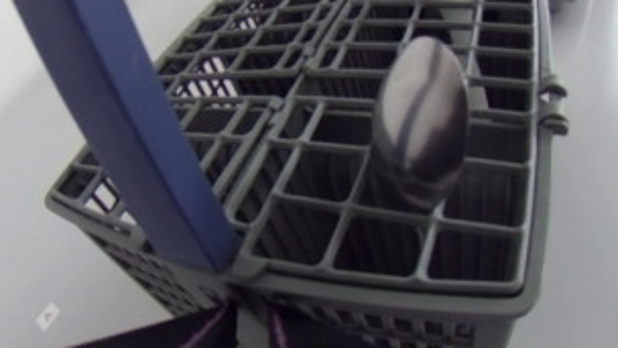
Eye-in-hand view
depth of the spot at (566, 202):
21.8 centimeters
depth of the spot at (307, 43):
17.1 centimeters
depth of the spot at (29, 139):
44.0 centimeters
depth of the spot at (490, 314):
8.8 centimeters
depth of the spot at (78, 338):
24.1 centimeters
depth of the spot at (612, 157):
22.6 centimeters
the spot at (169, 13) camera range:
55.0 centimeters
real distance the spot at (169, 13) to the spot at (78, 338):
43.8 centimeters
